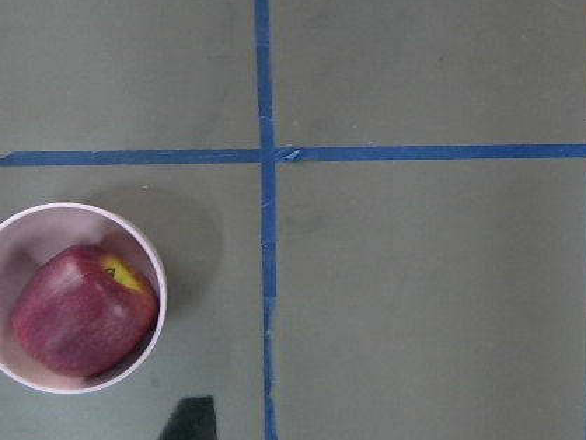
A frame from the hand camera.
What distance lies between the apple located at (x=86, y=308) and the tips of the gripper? about 27 centimetres
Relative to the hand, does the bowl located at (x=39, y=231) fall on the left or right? left
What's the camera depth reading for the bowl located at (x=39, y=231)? about 43 centimetres
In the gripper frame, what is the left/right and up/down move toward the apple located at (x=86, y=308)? left by 17 centimetres, down by 4 centimetres
